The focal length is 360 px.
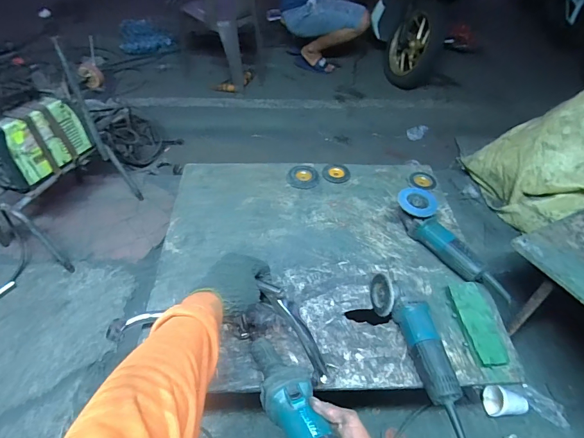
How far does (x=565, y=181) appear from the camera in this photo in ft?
4.01

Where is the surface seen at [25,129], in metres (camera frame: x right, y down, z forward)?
(-0.763, -0.256, 1.031)

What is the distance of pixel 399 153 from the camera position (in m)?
2.02

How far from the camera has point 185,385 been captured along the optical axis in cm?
35.7

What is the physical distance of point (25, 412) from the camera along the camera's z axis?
961 mm

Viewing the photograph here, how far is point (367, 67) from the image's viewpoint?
242.5cm

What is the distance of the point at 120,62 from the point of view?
2.35m

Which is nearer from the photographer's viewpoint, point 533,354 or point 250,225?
point 250,225

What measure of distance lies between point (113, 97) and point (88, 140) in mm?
1037

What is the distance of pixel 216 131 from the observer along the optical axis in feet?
6.63

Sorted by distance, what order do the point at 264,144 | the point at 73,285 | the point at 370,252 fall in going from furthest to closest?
the point at 264,144 → the point at 73,285 → the point at 370,252

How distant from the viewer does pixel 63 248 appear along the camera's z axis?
4.234 feet

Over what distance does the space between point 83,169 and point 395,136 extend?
163.3 cm

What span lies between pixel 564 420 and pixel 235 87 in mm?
2085

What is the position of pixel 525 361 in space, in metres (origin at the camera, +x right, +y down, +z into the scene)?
(0.716, 0.437, 1.102)

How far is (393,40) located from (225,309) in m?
2.28

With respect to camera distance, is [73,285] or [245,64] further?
[245,64]

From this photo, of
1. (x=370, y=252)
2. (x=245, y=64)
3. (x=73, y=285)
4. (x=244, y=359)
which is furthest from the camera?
(x=245, y=64)

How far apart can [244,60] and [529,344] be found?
2.11m

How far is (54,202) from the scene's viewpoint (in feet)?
4.81

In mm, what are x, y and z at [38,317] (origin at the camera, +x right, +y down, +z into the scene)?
(-786, 306, 1117)

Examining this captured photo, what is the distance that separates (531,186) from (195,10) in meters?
1.82

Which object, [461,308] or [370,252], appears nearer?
[461,308]
